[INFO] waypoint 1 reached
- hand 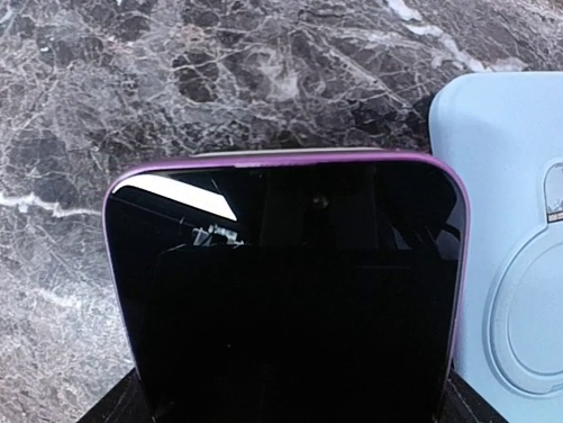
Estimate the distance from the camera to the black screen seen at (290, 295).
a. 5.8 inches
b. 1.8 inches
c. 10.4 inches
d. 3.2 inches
d
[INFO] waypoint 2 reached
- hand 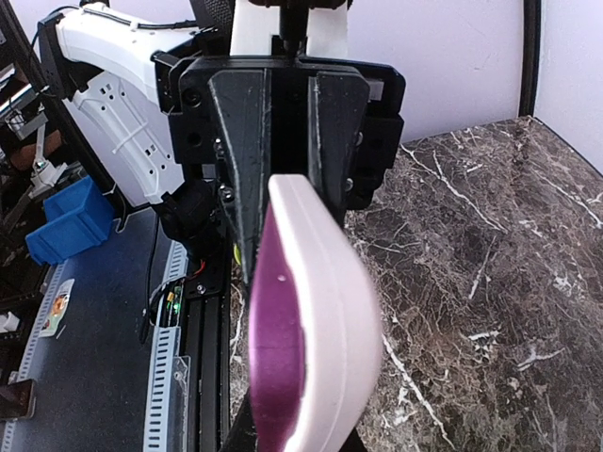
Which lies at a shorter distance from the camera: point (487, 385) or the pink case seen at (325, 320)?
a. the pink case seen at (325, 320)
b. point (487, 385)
a
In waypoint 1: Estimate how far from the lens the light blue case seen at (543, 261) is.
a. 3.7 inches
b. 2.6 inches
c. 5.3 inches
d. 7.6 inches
a
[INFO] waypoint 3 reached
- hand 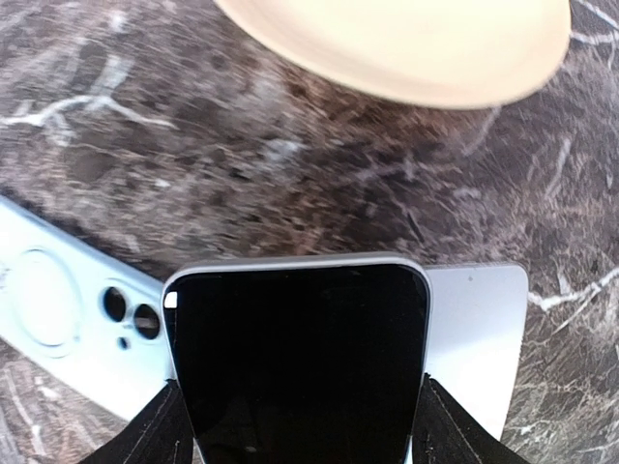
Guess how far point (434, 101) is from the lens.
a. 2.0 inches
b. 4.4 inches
b
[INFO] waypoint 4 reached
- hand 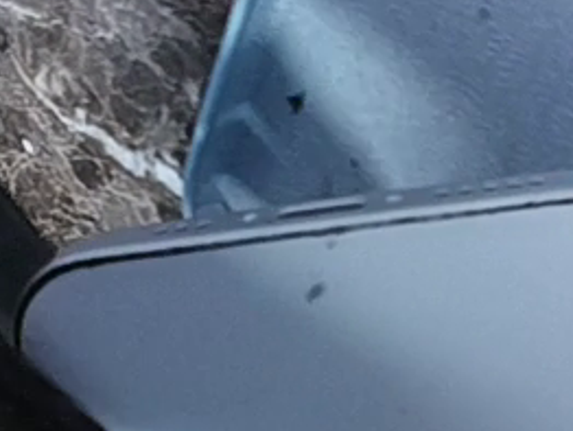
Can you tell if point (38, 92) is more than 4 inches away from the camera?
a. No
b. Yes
b
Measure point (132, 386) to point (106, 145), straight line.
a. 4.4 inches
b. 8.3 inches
a
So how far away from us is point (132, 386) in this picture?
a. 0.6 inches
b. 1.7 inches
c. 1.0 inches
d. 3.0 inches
d
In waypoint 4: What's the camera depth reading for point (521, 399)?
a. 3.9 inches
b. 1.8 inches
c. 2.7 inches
c
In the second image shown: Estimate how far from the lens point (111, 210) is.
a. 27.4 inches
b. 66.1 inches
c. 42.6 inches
a
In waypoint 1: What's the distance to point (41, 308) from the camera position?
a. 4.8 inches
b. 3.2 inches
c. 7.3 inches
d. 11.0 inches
a
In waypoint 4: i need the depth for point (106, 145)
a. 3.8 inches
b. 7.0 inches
b
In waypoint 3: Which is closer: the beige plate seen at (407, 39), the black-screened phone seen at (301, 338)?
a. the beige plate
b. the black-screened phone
b
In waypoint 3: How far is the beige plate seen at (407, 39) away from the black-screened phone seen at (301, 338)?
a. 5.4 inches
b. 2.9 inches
a
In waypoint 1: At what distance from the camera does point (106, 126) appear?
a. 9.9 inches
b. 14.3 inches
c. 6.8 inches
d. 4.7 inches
d
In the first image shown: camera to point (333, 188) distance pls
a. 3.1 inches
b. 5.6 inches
a
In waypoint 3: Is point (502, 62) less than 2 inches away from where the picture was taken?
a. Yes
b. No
b
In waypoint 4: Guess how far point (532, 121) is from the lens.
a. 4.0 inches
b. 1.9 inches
a
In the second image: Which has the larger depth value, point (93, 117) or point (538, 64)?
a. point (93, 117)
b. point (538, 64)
b
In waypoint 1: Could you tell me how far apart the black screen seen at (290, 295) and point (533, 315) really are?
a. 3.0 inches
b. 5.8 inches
a
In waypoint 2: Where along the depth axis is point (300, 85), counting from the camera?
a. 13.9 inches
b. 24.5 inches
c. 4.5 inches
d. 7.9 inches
c
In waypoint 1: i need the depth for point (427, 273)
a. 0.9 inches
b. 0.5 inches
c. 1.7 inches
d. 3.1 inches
d
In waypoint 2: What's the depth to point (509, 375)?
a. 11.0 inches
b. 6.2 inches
a
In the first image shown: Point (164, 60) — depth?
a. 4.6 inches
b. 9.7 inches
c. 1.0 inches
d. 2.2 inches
a
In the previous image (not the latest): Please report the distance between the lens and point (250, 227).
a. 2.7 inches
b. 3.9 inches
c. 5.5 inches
c
